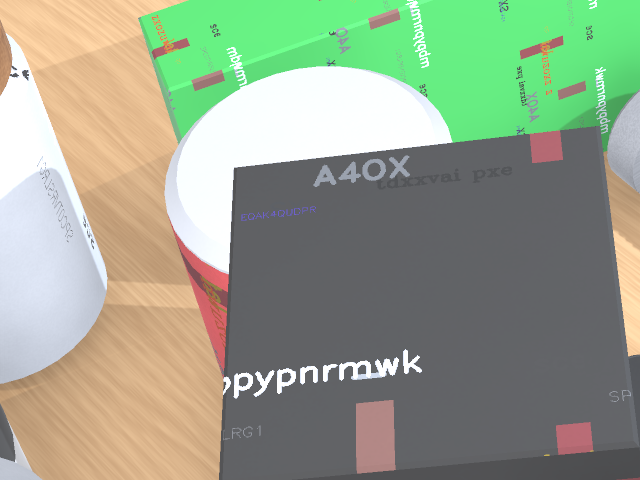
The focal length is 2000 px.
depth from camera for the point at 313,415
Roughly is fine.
34 centimetres or so.
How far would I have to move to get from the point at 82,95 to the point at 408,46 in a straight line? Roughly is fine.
It's about 16 centimetres.
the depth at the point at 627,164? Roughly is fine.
It's roughly 60 centimetres from the lens.
